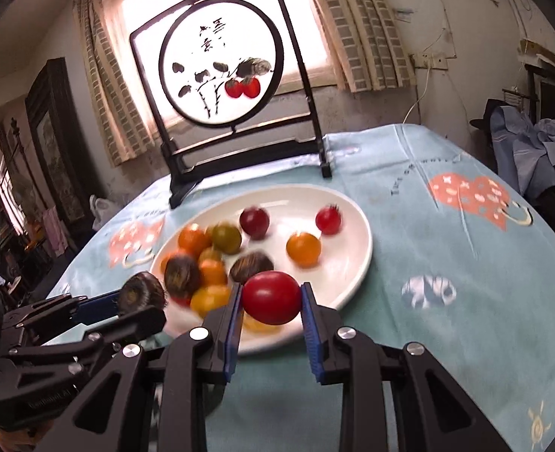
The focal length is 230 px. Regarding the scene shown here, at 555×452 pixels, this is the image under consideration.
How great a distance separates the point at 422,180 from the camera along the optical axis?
0.292 m

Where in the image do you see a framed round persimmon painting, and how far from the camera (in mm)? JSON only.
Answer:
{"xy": [219, 71], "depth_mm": 381}

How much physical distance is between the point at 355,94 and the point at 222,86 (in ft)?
2.376

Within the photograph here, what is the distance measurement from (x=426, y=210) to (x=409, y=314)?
0.148 m

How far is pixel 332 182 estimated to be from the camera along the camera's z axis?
1.258ft

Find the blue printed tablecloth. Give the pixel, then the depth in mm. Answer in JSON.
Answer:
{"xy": [446, 248], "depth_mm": 184}

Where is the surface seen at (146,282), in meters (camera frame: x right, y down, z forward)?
(-0.086, 0.037, 0.131)

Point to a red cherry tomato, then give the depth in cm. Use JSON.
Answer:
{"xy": [272, 296], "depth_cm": 10.5}

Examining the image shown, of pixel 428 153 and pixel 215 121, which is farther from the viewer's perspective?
pixel 215 121

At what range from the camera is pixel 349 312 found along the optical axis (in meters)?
0.180

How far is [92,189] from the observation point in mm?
1234

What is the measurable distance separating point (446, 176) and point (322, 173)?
22.1 cm

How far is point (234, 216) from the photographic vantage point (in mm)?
340

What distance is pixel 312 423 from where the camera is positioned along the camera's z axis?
4.39 inches

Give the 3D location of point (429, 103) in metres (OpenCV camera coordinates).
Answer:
(0.709, -0.575, 0.799)

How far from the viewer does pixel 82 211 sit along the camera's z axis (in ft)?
3.980

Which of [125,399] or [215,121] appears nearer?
[125,399]

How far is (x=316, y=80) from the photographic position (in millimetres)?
877

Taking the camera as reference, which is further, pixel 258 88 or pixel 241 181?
pixel 241 181

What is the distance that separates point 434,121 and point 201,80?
1.023m
